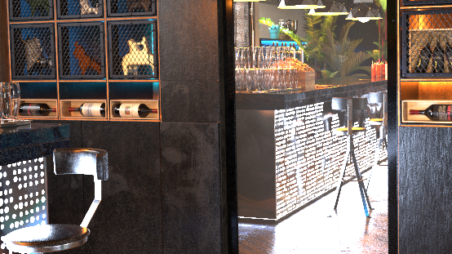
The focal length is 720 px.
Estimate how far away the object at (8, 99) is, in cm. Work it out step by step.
Endpoints: (8, 82), (11, 121)
Physical size ≈ 19.3 cm
Apparent size = √((11 - 8)² + (121 - 82)²) = 39 px
Distance from the camera = focal length · physical size / apparent size = 720 · 19.3 / 39 = 356.3 cm
